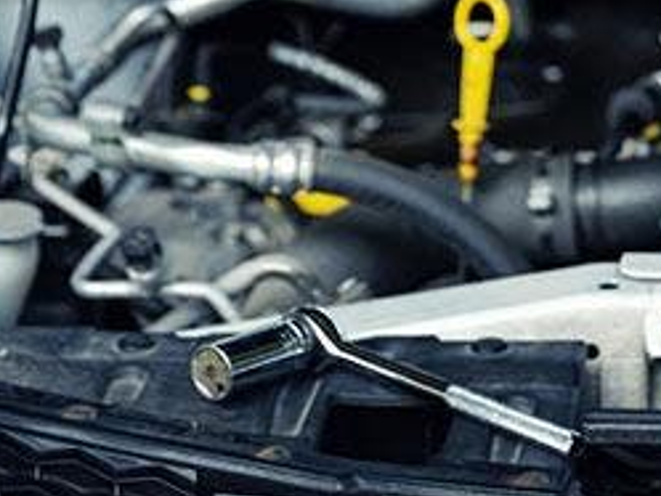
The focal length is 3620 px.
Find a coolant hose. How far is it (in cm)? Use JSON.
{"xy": [420, 208], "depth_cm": 166.7}
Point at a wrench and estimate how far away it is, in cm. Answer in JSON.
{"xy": [330, 348], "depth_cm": 149.1}
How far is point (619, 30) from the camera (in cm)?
201.1
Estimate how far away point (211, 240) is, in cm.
174.3
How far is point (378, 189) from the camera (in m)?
1.676
